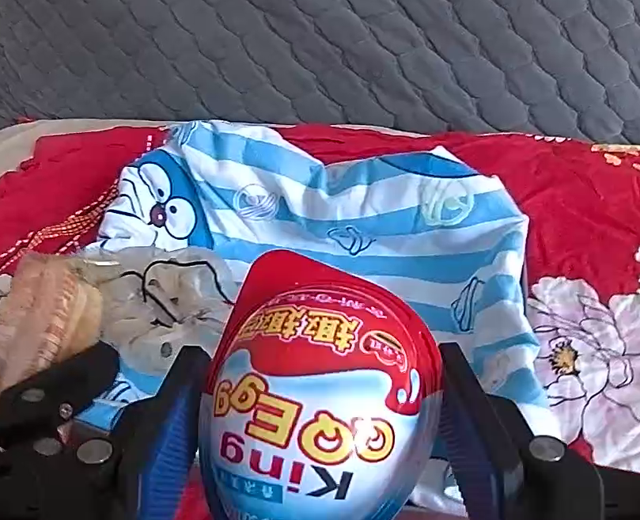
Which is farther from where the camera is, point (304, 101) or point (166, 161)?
point (304, 101)

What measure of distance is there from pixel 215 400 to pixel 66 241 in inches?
14.80

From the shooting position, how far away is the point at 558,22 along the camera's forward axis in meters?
0.476

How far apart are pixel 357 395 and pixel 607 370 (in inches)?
9.90

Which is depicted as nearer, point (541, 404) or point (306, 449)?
point (306, 449)

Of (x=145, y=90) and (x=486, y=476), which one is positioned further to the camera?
(x=145, y=90)

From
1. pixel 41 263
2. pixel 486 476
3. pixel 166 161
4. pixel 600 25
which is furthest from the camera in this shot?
pixel 600 25

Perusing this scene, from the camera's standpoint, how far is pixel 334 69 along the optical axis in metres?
0.564

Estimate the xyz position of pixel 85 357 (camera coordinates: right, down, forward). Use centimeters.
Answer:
(-8.1, 3.5, 15.3)

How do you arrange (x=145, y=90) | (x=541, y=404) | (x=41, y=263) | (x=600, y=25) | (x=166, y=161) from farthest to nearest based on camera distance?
(x=145, y=90) → (x=600, y=25) → (x=166, y=161) → (x=541, y=404) → (x=41, y=263)

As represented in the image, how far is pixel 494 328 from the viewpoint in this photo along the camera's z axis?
262mm

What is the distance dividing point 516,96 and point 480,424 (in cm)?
54.7

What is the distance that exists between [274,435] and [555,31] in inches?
22.70

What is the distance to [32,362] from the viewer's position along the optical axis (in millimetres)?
141

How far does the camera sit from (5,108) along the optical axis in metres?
0.683

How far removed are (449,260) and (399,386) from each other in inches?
10.28

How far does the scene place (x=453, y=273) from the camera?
1.104ft

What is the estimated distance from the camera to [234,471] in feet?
0.273

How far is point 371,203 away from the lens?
340 mm

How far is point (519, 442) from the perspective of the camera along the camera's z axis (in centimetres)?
7.6

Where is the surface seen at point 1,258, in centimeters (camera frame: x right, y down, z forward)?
(-28.9, 0.3, 37.5)

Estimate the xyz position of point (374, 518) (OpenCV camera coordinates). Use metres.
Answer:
(0.011, 0.052, 0.088)

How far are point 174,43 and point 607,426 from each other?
631 millimetres
